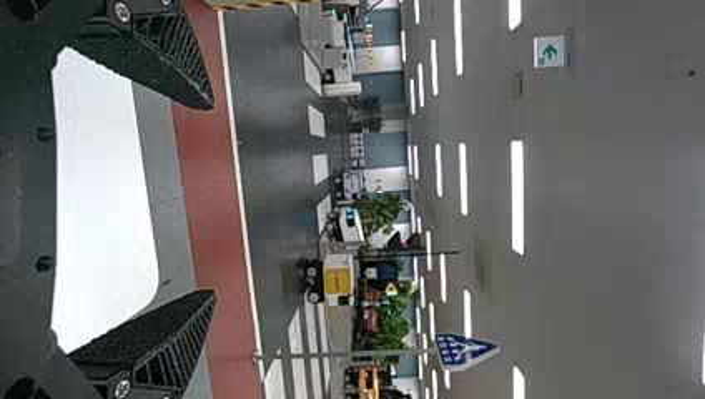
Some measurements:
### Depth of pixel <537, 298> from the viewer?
365.0 centimetres.

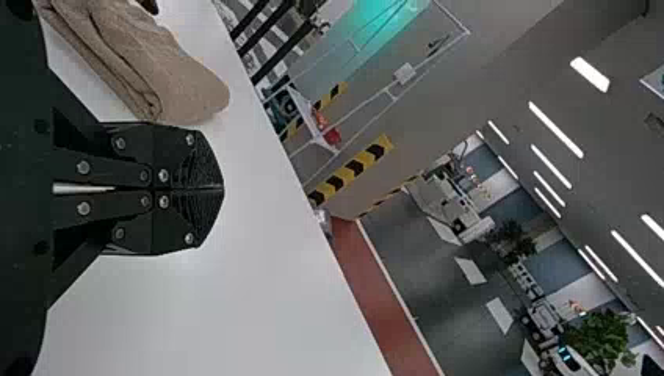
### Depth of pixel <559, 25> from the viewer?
210.0 centimetres.

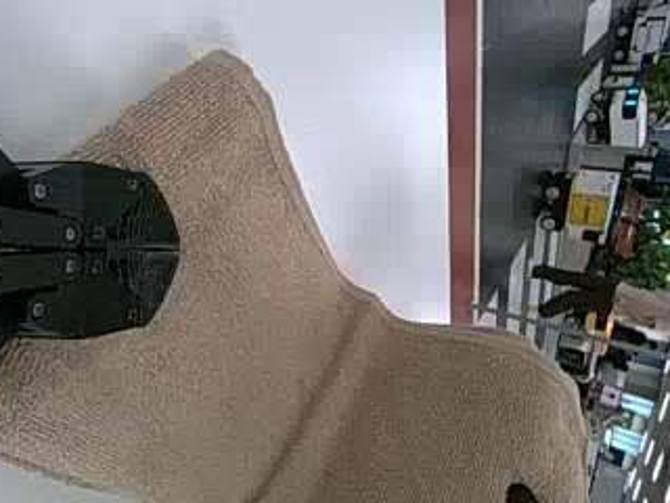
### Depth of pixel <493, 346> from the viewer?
32.3 centimetres.

